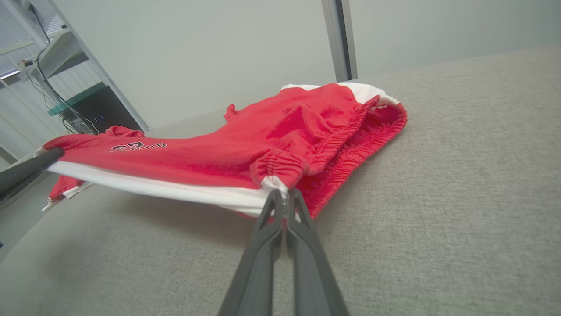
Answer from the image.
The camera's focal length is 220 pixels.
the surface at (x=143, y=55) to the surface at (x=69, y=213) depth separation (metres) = 0.463
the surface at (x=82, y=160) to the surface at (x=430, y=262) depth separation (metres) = 0.083
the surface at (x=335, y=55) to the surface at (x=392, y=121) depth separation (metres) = 0.436
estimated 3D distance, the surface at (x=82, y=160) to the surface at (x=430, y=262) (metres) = 0.302
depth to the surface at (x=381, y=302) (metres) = 0.120
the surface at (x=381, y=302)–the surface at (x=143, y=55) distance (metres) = 1.059
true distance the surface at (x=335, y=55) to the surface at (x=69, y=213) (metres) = 0.737
